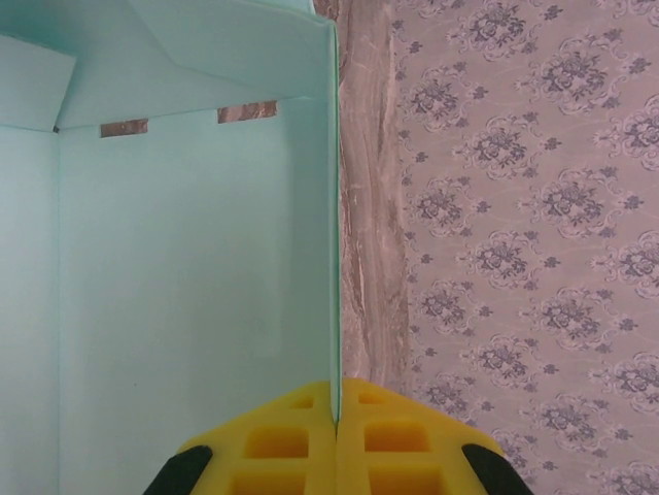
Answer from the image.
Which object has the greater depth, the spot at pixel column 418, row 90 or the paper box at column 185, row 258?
The farther one is the spot at pixel column 418, row 90.
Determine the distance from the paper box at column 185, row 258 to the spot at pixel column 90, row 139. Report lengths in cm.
The distance is about 6.4 centimeters.
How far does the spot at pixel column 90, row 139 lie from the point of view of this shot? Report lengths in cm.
Close to 16.4 centimeters.
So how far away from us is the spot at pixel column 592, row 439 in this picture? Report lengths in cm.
The spot at pixel column 592, row 439 sits about 41.7 centimeters away.
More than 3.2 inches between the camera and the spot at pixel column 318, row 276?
Yes.
